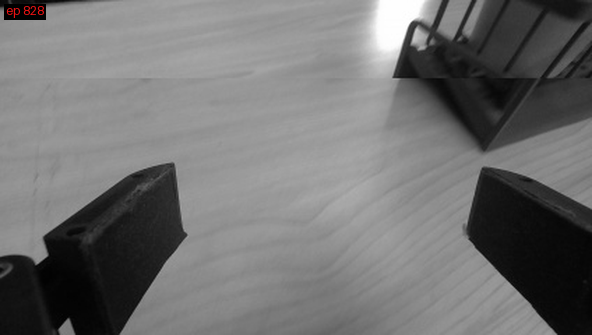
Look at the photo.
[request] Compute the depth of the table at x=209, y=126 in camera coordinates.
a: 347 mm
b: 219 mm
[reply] b
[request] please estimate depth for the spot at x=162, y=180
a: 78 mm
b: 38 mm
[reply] a
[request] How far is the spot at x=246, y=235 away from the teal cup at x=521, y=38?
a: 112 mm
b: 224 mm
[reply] b
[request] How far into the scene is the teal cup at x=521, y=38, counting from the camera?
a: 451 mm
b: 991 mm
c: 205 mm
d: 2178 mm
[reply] c
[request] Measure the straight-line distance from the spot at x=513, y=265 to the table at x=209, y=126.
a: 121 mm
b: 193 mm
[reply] b
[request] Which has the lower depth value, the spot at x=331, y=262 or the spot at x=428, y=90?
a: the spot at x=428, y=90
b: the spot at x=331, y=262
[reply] b
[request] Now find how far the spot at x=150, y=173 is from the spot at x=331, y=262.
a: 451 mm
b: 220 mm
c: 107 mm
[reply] c
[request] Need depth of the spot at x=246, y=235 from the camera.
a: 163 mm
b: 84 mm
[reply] a
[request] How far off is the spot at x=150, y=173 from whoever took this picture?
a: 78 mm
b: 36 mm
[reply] a
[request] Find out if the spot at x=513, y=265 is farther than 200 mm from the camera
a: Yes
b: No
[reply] b
